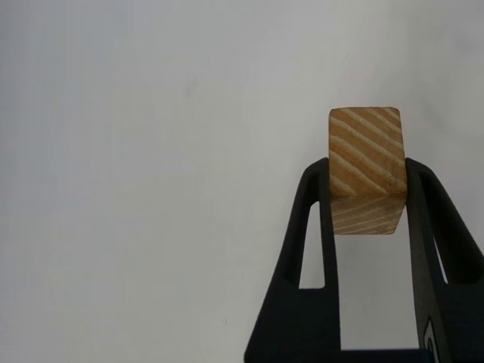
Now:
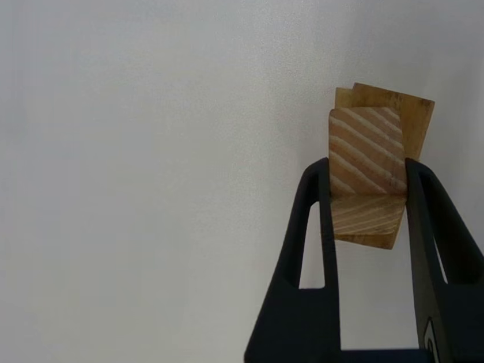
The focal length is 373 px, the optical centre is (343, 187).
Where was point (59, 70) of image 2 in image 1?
out of view
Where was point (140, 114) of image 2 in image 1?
out of view
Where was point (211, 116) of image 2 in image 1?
out of view
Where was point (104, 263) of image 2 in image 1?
out of view
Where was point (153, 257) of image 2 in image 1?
out of view
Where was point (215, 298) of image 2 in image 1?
out of view
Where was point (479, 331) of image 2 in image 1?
on the gripper
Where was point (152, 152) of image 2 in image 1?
out of view
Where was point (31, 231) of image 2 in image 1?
out of view
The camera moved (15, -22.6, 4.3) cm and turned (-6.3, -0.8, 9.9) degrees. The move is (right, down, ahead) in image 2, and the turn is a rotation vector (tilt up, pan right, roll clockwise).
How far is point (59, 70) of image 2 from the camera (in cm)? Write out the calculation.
Same point in image 1: out of view, so can't triangulate
Depth by eye ≈ 16.5 cm
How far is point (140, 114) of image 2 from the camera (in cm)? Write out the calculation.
Same point in image 1: out of view, so can't triangulate
Depth by eye ≈ 17.1 cm
